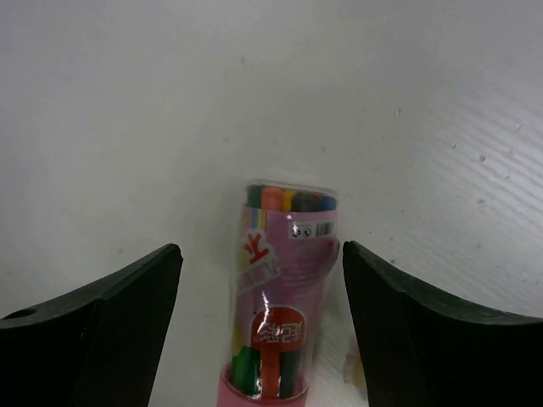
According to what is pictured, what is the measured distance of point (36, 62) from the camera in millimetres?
227

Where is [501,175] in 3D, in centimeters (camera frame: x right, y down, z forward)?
(10.0, -1.4, 14.6)

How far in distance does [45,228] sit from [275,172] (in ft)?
0.546

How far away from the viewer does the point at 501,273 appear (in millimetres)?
146

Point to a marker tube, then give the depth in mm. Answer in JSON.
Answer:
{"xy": [283, 322], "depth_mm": 134}

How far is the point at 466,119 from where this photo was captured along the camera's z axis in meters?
0.150

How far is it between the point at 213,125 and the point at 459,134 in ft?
0.407

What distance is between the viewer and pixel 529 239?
14.3cm

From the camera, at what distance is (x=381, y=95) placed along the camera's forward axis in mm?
161

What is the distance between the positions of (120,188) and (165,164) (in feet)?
0.114

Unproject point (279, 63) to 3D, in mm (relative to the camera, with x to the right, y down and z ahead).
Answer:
(3, -75, 176)

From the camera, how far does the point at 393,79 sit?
0.523 feet

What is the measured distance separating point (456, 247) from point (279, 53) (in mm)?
129

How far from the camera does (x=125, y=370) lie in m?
0.094

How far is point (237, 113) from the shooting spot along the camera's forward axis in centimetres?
18.3

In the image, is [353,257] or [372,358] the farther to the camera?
[353,257]

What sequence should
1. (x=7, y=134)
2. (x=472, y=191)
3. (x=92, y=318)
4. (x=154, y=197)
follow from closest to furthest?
(x=92, y=318) → (x=472, y=191) → (x=154, y=197) → (x=7, y=134)

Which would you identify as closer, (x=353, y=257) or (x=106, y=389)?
(x=106, y=389)
